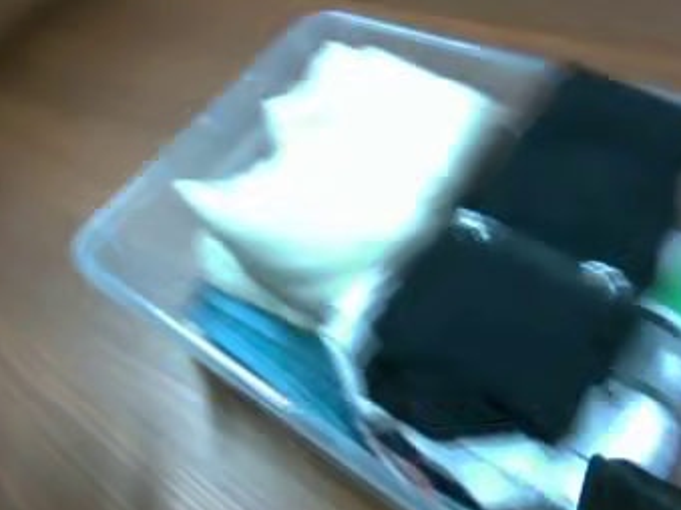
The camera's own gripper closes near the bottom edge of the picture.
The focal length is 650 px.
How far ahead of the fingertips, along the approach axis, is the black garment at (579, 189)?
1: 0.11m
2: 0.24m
2
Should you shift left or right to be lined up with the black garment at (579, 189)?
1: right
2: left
1
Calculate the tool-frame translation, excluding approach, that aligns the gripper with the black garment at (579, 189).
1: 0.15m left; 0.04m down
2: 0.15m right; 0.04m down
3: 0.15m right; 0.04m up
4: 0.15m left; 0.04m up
2
